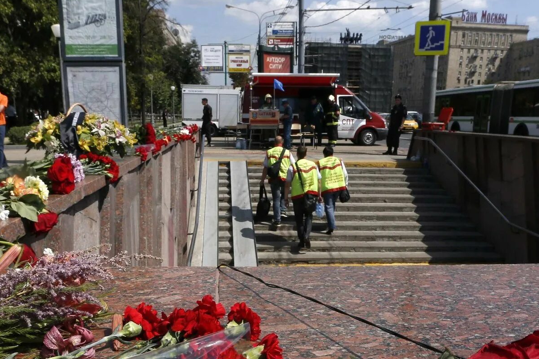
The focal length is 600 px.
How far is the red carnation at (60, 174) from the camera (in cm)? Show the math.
Edge pixels: (60, 155), (60, 194)
Real size ~ 26.5 cm
Size in pixels = 194 - 155 = 39 px
Depth = focal length * real size / size in pixels = 600 * 26.5 / 39 = 407.7 cm
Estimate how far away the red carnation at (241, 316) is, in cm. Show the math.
Edge pixels: (231, 307), (260, 333)
Real size ~ 11.0 cm
Size in pixels = sqrt((260 - 231)**2 + (333 - 307)**2) = 39 px
Depth = focal length * real size / size in pixels = 600 * 11.0 / 39 = 169.2 cm
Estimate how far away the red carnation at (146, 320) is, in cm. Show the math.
Edge pixels: (127, 306), (162, 335)
Real size ~ 12.8 cm
Size in pixels = sqrt((162 - 127)**2 + (335 - 306)**2) = 45 px
Depth = focal length * real size / size in pixels = 600 * 12.8 / 45 = 170.7 cm
